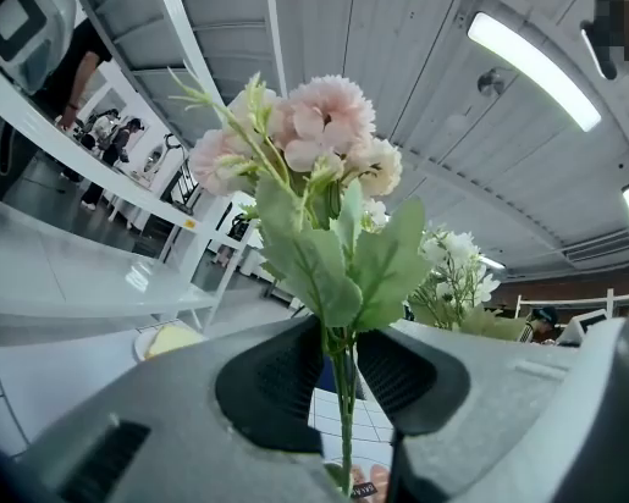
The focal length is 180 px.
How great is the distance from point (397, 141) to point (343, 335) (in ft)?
8.142

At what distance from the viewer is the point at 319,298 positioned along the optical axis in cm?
9.0

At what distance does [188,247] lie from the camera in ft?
4.551

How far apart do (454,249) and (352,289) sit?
22.3cm

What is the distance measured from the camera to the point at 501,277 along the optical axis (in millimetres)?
3329

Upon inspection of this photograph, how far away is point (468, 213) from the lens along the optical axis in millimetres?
2429

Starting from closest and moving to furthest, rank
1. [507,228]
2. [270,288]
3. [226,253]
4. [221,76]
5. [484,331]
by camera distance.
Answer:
[484,331], [221,76], [507,228], [226,253], [270,288]

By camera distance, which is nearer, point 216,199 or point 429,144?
point 216,199

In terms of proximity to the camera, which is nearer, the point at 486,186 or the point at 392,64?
the point at 392,64

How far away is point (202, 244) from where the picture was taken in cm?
149.0

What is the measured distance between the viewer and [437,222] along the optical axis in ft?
10.505

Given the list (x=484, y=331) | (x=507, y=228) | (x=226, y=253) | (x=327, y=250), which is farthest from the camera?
(x=226, y=253)

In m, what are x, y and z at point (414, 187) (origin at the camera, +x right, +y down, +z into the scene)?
(1.588, -1.001, 2.545)

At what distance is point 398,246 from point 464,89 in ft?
6.637

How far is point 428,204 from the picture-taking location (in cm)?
279.9

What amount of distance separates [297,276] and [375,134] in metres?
2.508

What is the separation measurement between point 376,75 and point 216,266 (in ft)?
14.999

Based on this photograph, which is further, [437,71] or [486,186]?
[486,186]

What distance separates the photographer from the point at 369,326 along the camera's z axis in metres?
0.088

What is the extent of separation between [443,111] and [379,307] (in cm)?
216.2

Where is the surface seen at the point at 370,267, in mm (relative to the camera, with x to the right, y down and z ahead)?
(26, 8, 84)

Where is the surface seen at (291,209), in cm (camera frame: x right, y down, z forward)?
(-1.1, -2.0, 8.7)

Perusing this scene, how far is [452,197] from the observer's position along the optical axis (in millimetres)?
2294
